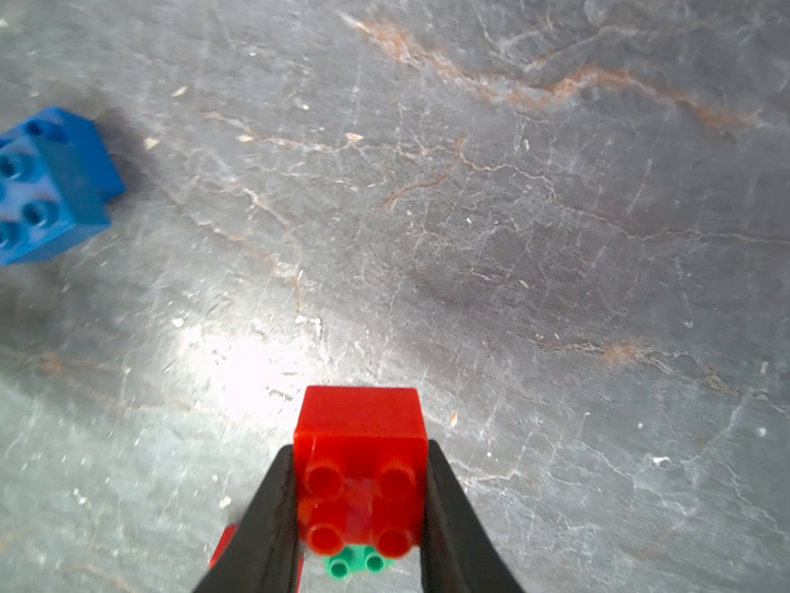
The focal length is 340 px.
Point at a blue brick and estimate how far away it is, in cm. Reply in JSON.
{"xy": [34, 192], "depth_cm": 11.8}
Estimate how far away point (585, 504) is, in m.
0.168
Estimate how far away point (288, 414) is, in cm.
16.6
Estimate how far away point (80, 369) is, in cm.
16.6
